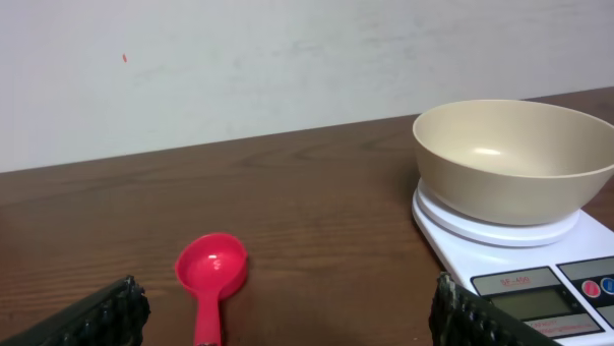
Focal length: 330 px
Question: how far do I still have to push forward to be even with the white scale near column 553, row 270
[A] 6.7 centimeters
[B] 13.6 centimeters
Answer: [B] 13.6 centimeters

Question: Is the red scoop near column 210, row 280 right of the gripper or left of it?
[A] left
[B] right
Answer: [A] left

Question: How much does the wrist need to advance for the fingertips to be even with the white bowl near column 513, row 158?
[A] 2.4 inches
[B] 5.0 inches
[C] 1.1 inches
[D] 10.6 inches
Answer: [D] 10.6 inches

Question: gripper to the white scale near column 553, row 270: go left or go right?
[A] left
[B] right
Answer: [B] right

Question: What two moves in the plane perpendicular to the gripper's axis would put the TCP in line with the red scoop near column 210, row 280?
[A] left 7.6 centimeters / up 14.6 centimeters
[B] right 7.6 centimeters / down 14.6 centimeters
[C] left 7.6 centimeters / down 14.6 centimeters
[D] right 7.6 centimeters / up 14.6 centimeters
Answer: [C] left 7.6 centimeters / down 14.6 centimeters

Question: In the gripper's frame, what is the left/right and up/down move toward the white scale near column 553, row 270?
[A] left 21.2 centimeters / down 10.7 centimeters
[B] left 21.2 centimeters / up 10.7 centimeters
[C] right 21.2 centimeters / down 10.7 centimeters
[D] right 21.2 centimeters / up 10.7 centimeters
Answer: [C] right 21.2 centimeters / down 10.7 centimeters

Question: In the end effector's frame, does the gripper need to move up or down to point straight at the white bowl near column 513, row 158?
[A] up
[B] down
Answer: [B] down

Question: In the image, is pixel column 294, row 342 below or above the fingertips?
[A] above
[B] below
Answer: [B] below

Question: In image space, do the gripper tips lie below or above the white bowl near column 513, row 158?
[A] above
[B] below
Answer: [B] below

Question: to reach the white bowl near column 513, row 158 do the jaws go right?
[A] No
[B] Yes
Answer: [B] Yes

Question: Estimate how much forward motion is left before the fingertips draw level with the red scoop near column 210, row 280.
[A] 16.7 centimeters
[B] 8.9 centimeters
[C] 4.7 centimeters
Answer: [A] 16.7 centimeters

